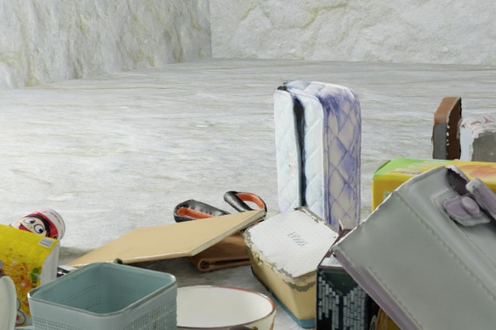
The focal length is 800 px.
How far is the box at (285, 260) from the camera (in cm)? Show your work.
Edge pixels: (303, 206), (302, 327)
True size ≈ 12.5 cm
Size in the image = √((303 − 302)² + (327 − 206)²) = 121 px
Depth = focal length × true size / size in the image = 800 × 12.5 / 121 = 82.6 cm
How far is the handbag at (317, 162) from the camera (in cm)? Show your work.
Edge pixels: (333, 83), (333, 227)
True size ≈ 18.4 cm
Size in the image = 227 − 83 = 144 px
Depth = focal length × true size / size in the image = 800 × 18.4 / 144 = 102.2 cm
